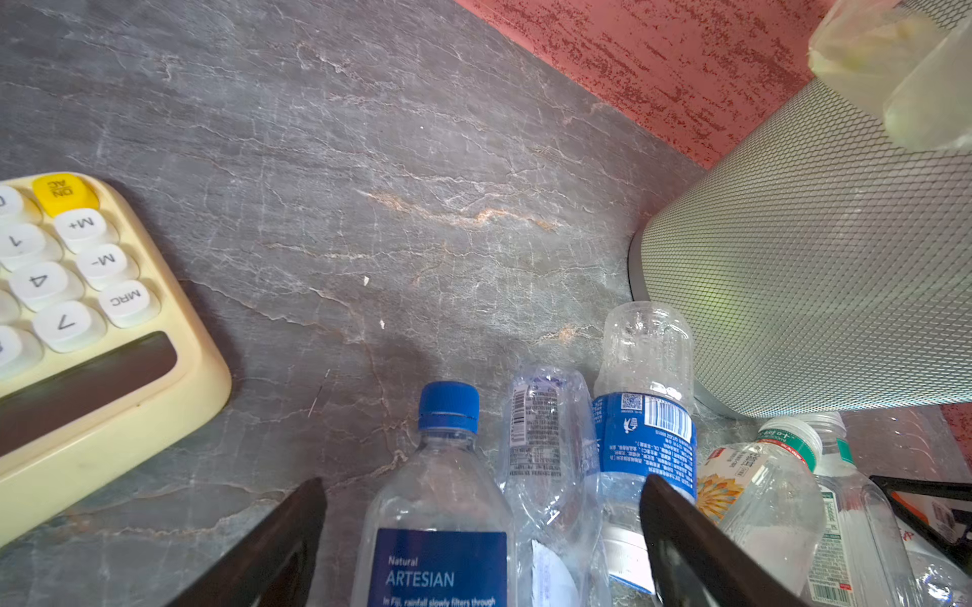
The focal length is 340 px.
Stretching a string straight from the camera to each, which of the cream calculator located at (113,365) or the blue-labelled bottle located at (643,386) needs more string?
The blue-labelled bottle
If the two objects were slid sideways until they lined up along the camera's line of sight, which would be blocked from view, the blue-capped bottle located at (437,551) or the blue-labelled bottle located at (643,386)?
The blue-labelled bottle
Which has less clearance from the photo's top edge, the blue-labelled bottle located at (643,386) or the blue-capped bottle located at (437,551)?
The blue-labelled bottle
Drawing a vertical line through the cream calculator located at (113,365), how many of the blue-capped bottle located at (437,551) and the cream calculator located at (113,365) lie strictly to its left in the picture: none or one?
None
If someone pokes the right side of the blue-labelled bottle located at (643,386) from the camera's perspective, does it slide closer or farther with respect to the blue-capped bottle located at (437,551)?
Closer
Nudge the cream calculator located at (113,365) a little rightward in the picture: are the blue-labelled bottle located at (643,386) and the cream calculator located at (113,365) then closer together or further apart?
Closer together
